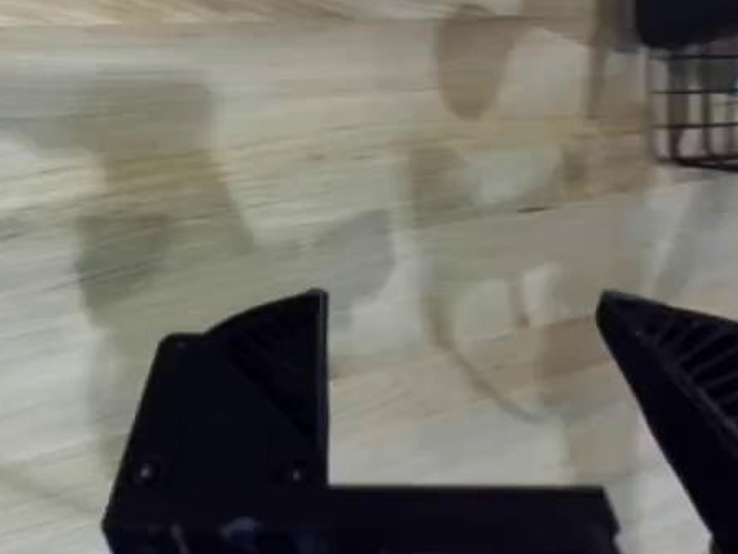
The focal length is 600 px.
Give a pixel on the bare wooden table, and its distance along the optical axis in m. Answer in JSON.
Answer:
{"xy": [5, 172], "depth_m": 0.307}

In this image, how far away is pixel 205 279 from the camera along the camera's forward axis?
0.359 m

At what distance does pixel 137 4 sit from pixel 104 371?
0.688ft

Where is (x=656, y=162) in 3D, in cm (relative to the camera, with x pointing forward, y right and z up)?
(52.1, 24.0, 9.6)

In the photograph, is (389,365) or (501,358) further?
(501,358)

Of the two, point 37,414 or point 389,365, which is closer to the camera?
point 37,414

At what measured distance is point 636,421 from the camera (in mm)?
535

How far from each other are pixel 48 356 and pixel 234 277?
11.4 centimetres

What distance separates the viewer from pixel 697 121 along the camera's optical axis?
0.537 metres

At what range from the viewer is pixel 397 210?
41.4cm

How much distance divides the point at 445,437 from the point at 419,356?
0.067 meters

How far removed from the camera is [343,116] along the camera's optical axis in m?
0.391

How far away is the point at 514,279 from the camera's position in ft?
1.522

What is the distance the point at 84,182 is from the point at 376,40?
0.677 ft

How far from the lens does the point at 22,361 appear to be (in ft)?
1.042

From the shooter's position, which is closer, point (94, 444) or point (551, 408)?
point (94, 444)

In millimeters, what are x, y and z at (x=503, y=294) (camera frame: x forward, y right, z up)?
(460, 101, -13)

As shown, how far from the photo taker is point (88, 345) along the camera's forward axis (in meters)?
0.332
